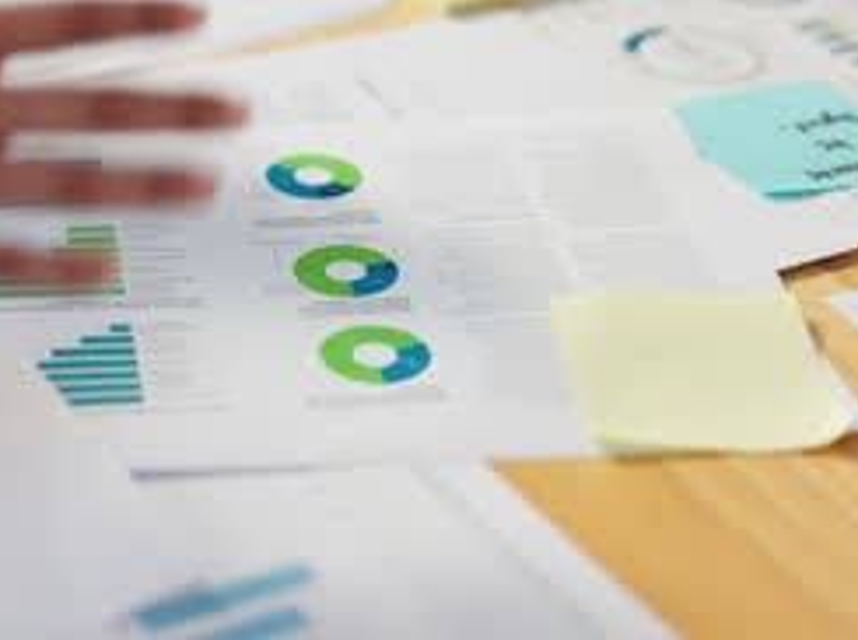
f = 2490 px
### What distance separates the blue sticky note at (800, 141) from the camera, in centimetres? Answer in a sentence.
The camera is 73.5 centimeters from the blue sticky note at (800, 141).

### Say whether the yellow sticky note at (698, 372) is located less than 30 centimeters from the camera that shot this.
No.

### Which of the two, the spot at (614, 466) or the spot at (583, 103), is further from the camera? Answer in a sentence.
The spot at (583, 103) sits farther back.

### Does the white paper sheet at (292, 340) sit beyond the 30 centimeters mark from the camera?
Yes.

### Depth reading at the spot at (471, 8), in centimetres? Tell me briefly.
Looks like 81.8 centimeters.

